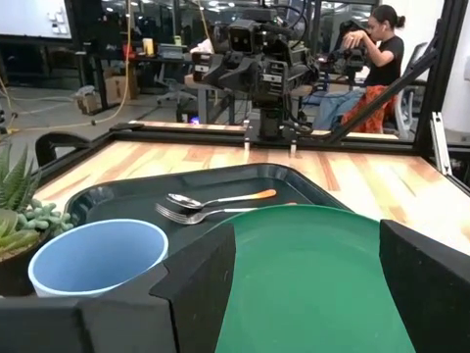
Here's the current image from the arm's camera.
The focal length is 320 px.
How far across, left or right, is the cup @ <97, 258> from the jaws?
Around 5.6 inches to the left.
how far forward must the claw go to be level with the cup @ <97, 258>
Approx. 4.0 inches.
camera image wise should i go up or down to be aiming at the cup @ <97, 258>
Looks like down.
